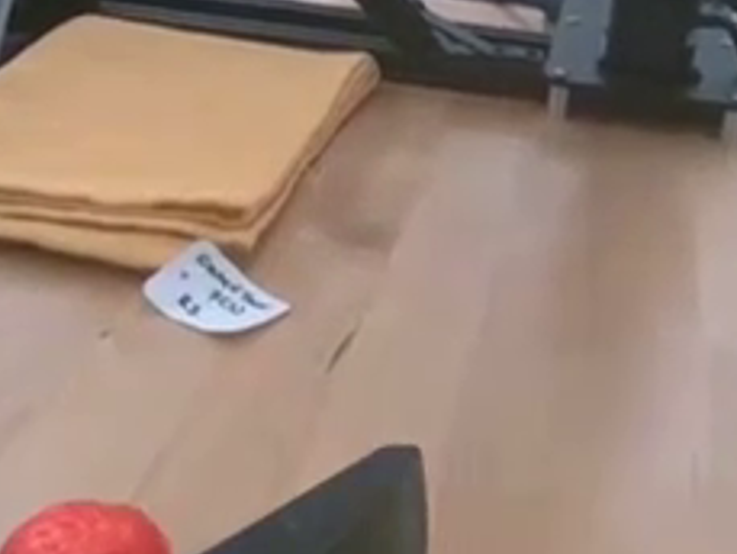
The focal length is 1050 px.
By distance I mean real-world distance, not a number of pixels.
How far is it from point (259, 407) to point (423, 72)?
0.33 m

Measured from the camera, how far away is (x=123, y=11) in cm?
69.7

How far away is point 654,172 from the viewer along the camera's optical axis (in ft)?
1.87

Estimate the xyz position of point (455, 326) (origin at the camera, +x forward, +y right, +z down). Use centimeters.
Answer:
(43.2, 3.7, 2.0)

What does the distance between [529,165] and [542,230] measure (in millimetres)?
72

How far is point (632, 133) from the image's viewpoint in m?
0.61

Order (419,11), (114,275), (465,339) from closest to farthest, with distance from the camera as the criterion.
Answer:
(465,339), (114,275), (419,11)

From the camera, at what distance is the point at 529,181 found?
55.1 cm

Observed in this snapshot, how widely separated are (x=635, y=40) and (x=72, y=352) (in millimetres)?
379

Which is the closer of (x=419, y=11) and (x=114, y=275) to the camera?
(x=114, y=275)

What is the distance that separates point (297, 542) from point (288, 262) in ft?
1.29

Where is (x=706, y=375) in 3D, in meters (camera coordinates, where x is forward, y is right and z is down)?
(0.403, 0.136, 0.039)

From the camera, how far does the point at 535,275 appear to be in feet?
1.54

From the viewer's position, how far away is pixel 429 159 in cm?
56.9

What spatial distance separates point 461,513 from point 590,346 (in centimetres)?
11.3

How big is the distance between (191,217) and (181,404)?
102mm

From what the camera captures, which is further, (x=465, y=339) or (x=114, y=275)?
(x=114, y=275)

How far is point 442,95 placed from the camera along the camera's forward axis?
65.2cm

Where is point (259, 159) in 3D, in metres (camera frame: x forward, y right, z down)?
(0.505, -0.047, -0.053)

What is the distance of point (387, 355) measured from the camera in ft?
1.36

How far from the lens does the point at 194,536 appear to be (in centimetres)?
33.3

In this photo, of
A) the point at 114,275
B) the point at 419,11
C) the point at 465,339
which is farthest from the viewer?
the point at 419,11
